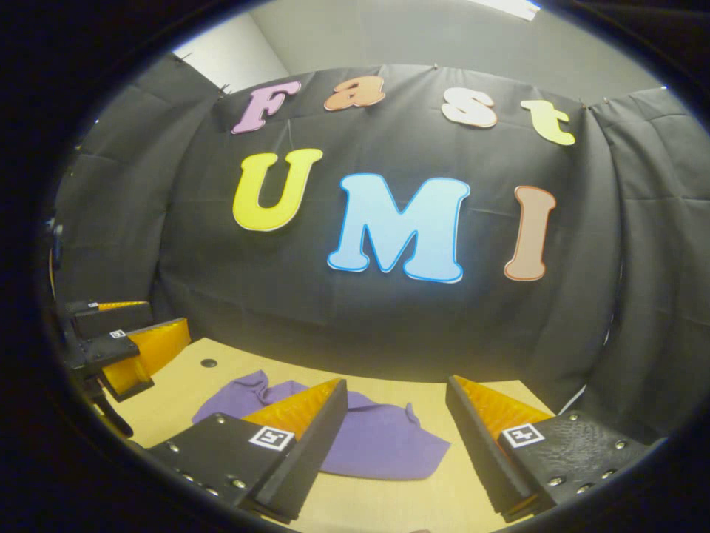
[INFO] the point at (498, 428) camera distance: 65 millimeters
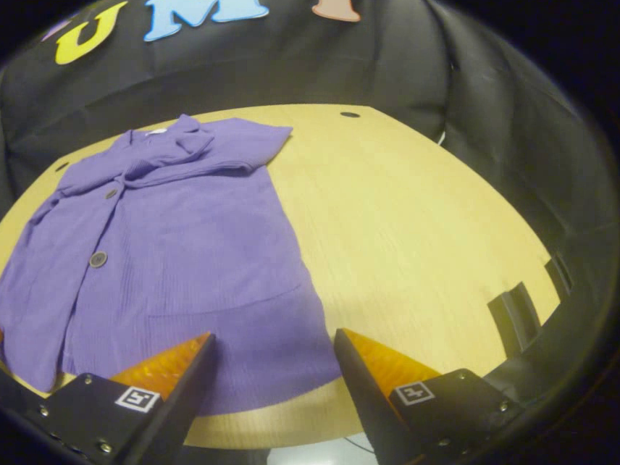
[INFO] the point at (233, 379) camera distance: 115 millimeters
